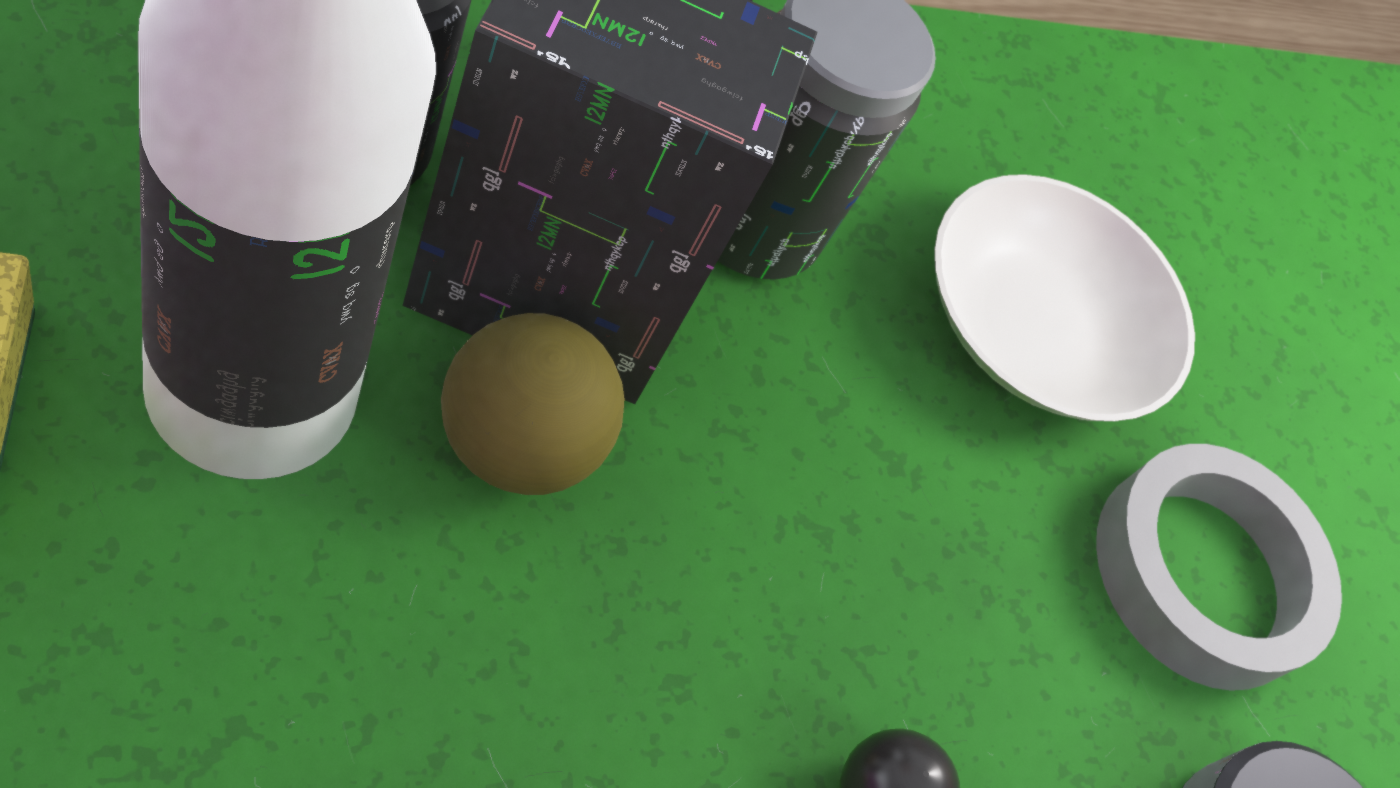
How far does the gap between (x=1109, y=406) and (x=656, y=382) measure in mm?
207

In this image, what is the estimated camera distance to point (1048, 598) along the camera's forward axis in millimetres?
601

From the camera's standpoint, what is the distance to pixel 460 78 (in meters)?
0.638

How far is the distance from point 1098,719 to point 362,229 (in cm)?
35.6

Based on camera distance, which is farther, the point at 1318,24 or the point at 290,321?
the point at 1318,24

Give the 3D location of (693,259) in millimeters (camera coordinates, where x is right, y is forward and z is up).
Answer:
(-2, 500, 47)

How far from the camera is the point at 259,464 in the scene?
50.8cm

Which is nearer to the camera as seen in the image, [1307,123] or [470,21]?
[470,21]

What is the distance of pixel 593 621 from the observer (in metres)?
0.532

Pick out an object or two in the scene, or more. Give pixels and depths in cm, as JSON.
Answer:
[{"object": "jar", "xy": [833, 129], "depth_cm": 54.4}, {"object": "box", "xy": [604, 164], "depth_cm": 47.4}]

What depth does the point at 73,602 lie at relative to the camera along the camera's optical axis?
0.477 meters

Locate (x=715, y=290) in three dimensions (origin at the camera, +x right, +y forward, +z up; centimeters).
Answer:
(0.7, 62.5, 4.5)

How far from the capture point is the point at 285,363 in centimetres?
45.1

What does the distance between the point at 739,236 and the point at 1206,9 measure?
1.644m

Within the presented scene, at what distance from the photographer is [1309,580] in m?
0.621

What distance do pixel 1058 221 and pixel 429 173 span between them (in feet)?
0.973

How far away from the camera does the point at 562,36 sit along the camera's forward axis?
1.477 ft
